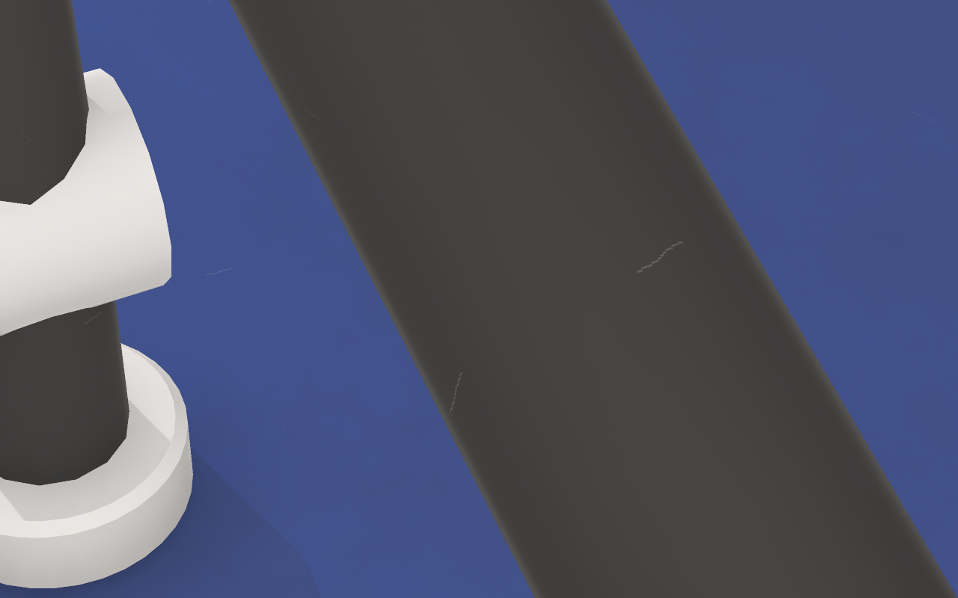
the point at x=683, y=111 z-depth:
107.9 centimeters.
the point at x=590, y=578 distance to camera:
38.0 centimeters.
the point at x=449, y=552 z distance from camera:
91.1 centimeters.
